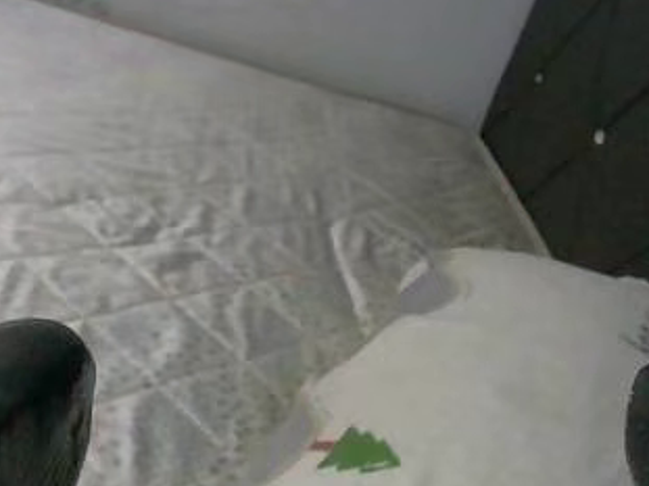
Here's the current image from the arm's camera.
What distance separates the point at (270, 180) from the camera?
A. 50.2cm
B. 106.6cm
B
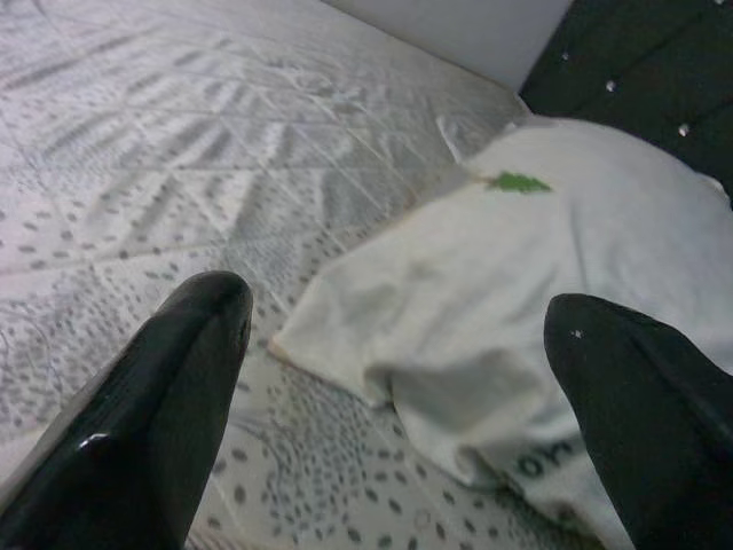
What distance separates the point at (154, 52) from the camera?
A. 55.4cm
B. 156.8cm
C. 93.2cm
A
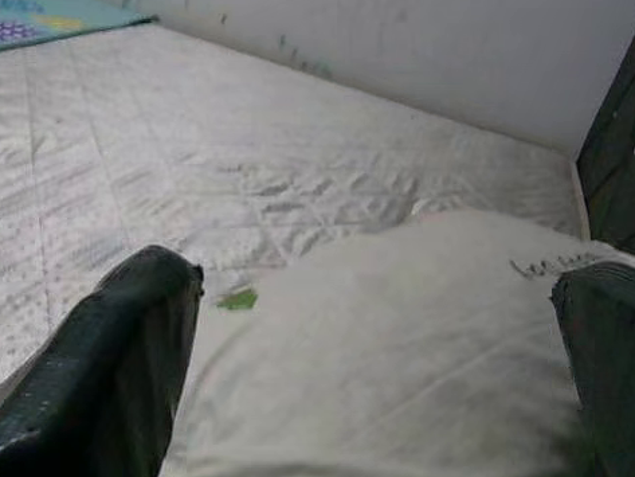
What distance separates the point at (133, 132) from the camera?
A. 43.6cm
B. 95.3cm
B
